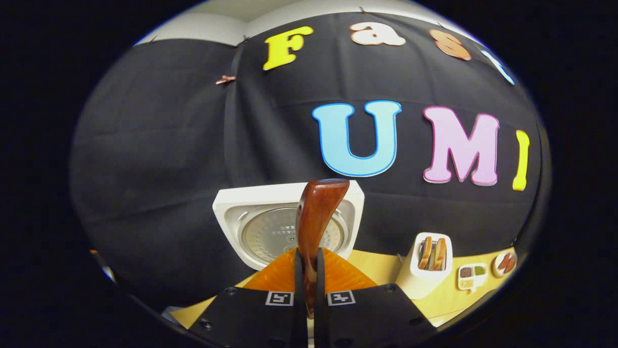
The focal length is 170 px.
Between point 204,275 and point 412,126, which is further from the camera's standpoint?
point 204,275

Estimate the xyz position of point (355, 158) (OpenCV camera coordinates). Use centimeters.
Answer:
(17.2, -6.6, 58.5)

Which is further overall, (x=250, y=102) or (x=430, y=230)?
(x=250, y=102)

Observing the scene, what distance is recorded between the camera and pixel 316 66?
0.571m

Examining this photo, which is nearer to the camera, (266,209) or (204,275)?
(266,209)

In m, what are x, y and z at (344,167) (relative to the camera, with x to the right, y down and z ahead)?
(0.133, -0.028, 0.604)

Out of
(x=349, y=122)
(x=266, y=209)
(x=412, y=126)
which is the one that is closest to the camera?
(x=266, y=209)

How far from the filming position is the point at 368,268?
0.457 m

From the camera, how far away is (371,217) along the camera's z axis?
2.026 ft

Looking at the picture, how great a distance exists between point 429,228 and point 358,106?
0.623 m

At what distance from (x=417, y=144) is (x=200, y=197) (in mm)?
1126

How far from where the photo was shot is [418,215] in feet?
1.698

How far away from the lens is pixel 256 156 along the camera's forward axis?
702 millimetres

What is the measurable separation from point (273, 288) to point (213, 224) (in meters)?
0.984

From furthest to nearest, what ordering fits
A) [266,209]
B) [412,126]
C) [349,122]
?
1. [349,122]
2. [412,126]
3. [266,209]

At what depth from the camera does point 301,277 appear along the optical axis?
0.084m

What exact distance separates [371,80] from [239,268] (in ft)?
4.474

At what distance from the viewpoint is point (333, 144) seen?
603mm

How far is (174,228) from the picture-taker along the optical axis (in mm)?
606

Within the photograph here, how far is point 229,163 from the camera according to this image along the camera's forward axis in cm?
74.4

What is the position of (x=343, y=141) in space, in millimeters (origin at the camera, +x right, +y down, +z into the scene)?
(130, -139, 589)

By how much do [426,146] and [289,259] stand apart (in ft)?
1.906

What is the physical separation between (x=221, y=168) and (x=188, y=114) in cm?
39.7
